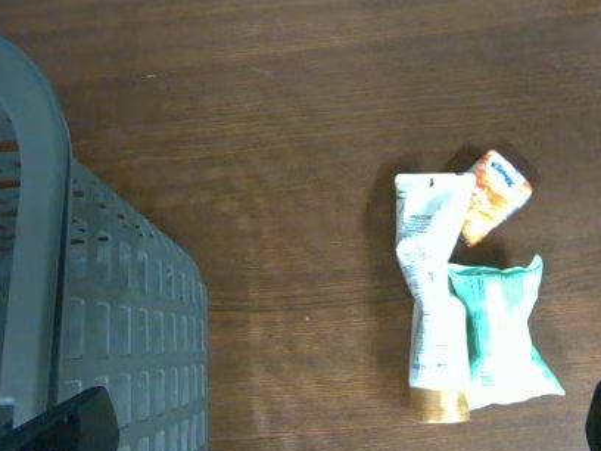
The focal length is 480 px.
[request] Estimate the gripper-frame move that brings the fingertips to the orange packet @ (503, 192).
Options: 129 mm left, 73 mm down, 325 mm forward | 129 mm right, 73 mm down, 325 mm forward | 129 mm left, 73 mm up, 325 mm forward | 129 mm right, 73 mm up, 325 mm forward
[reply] 129 mm right, 73 mm down, 325 mm forward
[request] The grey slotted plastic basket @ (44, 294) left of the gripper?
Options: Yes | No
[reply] Yes
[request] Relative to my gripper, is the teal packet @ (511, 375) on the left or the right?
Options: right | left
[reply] right
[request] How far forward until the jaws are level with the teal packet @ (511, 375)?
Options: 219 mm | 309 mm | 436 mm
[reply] 219 mm
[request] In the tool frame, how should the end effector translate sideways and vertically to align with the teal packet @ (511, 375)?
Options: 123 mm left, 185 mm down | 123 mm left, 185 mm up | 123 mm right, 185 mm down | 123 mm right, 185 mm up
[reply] 123 mm right, 185 mm down
